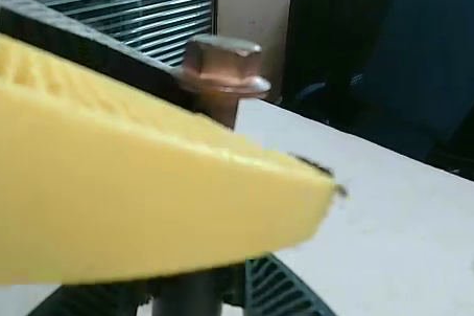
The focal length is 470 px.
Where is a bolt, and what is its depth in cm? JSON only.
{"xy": [219, 70], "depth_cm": 8.7}
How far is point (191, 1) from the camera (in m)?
1.281
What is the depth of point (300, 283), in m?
0.107
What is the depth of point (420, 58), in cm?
47.8
